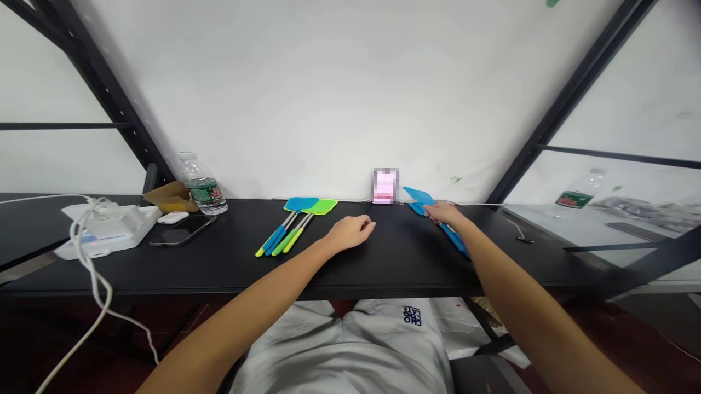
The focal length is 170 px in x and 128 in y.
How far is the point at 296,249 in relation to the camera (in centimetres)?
39.2

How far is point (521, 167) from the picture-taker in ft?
1.92

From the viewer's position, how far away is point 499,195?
0.66 metres

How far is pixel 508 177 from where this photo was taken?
618 mm

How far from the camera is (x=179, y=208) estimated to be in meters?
0.50

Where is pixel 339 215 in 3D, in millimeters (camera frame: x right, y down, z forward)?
(-48, 76, 565)

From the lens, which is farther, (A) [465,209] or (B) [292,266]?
(A) [465,209]

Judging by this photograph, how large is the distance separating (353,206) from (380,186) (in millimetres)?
132

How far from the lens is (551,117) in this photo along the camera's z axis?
1.610 feet

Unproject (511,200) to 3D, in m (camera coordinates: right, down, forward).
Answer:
(0.649, 0.017, 0.720)

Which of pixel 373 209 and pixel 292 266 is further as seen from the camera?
pixel 373 209

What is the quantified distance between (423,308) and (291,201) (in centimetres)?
54.0

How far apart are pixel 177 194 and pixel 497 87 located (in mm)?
977

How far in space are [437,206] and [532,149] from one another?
1.367ft

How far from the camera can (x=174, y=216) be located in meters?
0.47

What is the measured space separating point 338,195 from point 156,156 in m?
0.56

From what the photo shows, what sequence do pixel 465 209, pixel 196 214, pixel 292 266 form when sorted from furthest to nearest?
pixel 465 209 → pixel 196 214 → pixel 292 266

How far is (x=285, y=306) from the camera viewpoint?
0.820 ft

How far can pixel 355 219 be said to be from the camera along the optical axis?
1.243 ft

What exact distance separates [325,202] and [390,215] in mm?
224

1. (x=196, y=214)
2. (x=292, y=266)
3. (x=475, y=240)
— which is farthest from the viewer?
(x=196, y=214)

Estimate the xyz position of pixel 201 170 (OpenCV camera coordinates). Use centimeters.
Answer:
(-39.5, -9.3, 45.1)
